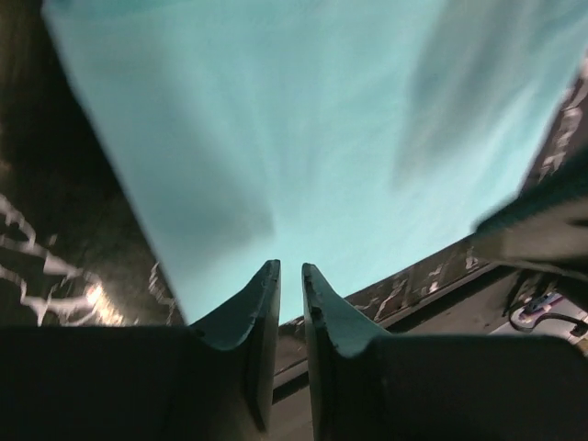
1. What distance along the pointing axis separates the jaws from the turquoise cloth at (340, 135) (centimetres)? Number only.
4.2
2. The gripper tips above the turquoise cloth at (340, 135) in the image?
No.
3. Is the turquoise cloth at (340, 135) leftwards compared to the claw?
No.
